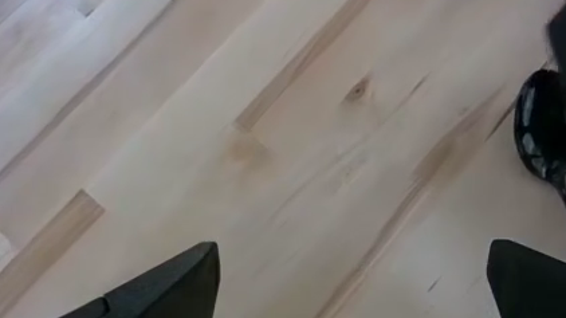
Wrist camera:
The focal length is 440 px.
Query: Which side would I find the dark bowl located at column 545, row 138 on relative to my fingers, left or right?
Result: Right.
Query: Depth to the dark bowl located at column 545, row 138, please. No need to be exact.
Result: Roughly 258 mm.
